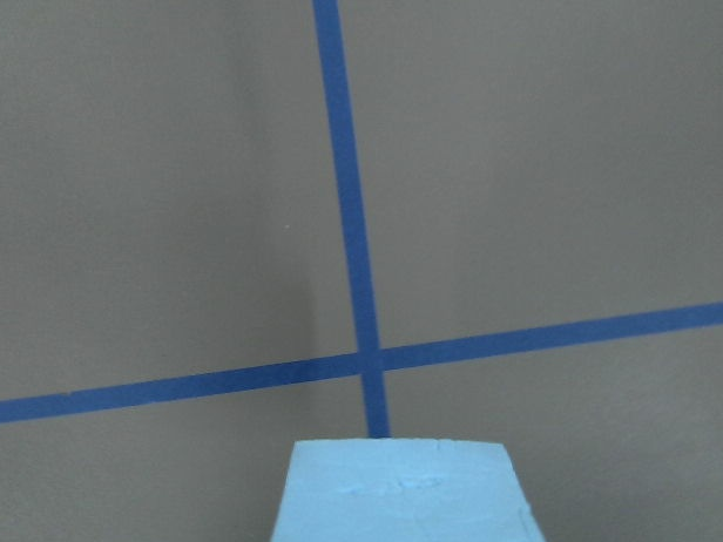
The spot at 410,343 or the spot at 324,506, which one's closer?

The spot at 324,506, by the look of it.

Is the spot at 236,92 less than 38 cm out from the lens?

Yes.

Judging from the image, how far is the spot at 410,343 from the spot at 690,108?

14.9 cm

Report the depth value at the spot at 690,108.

About 22.2 cm.

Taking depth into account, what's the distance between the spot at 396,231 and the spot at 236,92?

approx 8.5 cm

